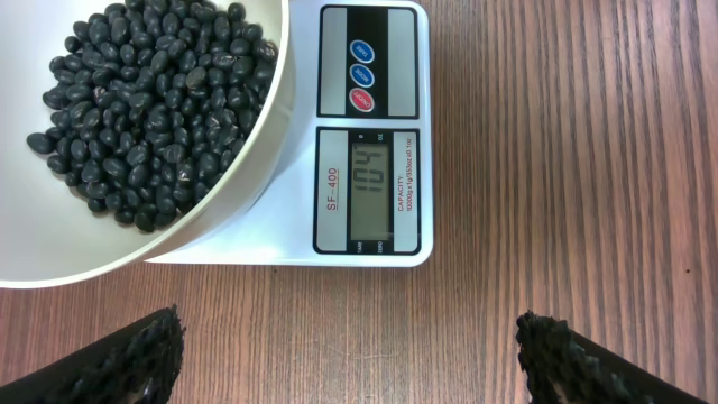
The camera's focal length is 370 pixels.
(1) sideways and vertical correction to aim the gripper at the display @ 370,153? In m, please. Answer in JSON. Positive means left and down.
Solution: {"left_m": -0.006, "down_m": -0.010}
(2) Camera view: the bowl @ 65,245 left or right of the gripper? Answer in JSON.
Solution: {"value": "left"}
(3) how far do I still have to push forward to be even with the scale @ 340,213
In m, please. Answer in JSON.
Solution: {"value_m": 0.099}
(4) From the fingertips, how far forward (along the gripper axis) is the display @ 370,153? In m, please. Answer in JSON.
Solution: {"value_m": 0.117}
